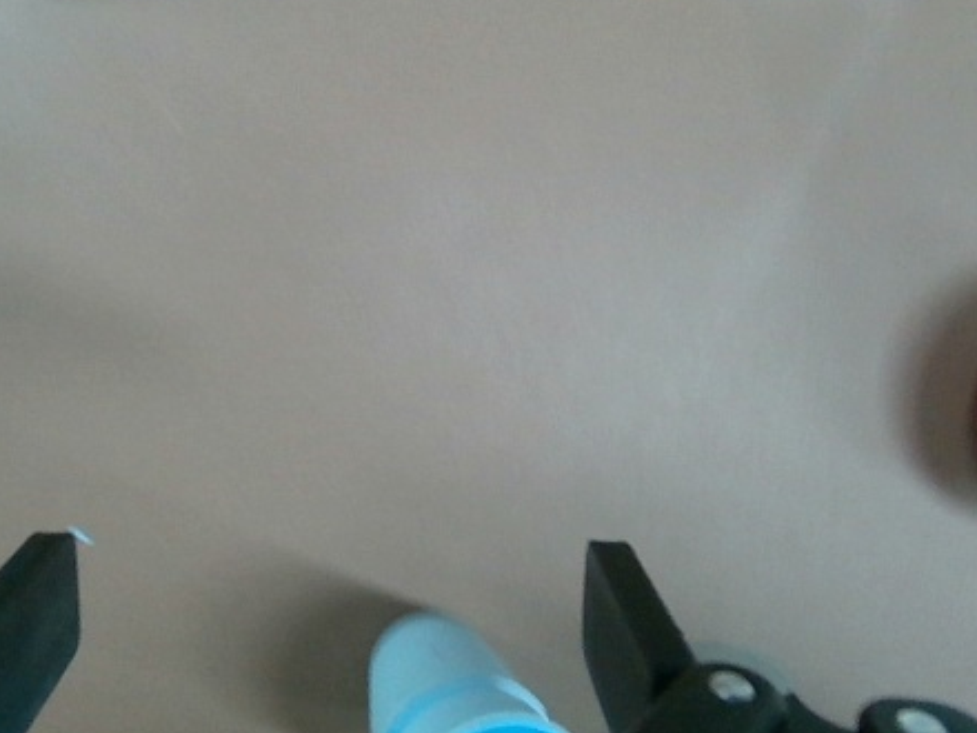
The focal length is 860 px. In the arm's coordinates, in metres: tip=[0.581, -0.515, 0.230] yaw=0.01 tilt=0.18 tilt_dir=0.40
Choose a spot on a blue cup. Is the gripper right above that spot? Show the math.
Blue cup: at (451, 716)
Going straight down, the gripper lands at: (281, 388)
Error right in the image ≈ 0.054 m
Error up in the image ≈ -0.104 m
Image right, in the arm's axes = (cos(yaw), sin(yaw)) = (cos(0.01), sin(0.01)) = (1.000, 0.010)
Image up, in the arm's axes = (-sin(yaw), cos(yaw)) = (-0.010, 1.000)
Move = error right * image right + error up * image up = 0.054 * (1.000, 0.010) + (-0.104) * (-0.010, 1.000) = (0.055, -0.103) m
Goal = tip + move = (0.581, -0.515) + (0.055, -0.103) = (0.636, -0.618) m
Length of the move = sqrt(0.055^2 + (-0.103)^2) = 0.117 m
Lined up (within 0.02 m)? 0.117 >= 0.02, so no
